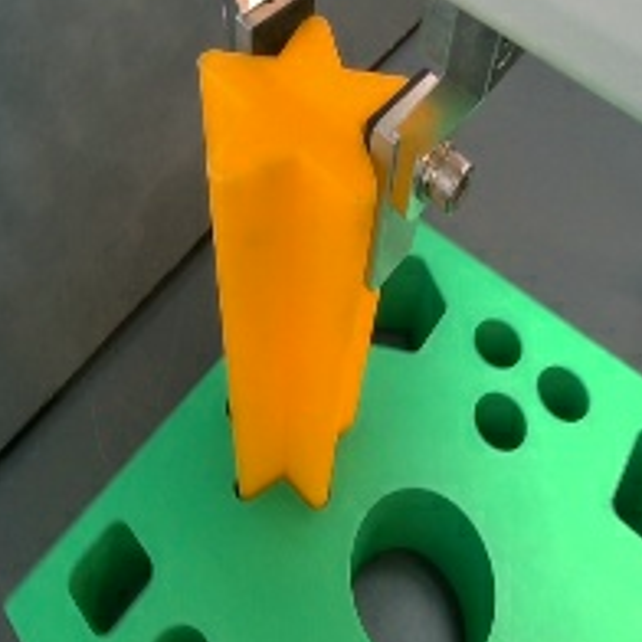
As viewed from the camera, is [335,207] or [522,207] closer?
[335,207]

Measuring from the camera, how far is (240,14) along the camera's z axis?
0.128 m

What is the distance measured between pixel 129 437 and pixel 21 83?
0.528 feet

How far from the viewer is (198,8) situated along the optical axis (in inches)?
13.54

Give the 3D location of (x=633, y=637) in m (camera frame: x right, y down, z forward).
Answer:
(0.110, 0.083, 0.187)

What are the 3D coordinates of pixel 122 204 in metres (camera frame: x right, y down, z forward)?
(-0.123, -0.054, 0.310)

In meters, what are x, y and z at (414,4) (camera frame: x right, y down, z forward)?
(0.092, -0.235, 0.506)

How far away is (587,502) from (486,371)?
56mm

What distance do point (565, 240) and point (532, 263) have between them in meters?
0.030

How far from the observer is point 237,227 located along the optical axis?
4.47 inches

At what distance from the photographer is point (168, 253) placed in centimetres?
33.0

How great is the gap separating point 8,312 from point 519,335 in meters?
0.266

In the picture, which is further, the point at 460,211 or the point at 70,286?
the point at 460,211

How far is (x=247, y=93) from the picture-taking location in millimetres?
117

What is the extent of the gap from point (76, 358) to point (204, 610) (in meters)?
0.158

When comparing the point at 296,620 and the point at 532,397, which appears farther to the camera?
the point at 532,397

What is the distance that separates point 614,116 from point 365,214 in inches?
15.43

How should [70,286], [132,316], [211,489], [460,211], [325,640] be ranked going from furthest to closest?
1. [460,211]
2. [132,316]
3. [70,286]
4. [211,489]
5. [325,640]

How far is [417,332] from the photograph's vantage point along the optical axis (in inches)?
11.66

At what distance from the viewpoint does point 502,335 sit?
10.12 inches

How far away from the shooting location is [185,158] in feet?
1.107

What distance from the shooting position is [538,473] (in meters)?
0.216

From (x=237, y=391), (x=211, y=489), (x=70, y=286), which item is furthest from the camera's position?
(x=70, y=286)
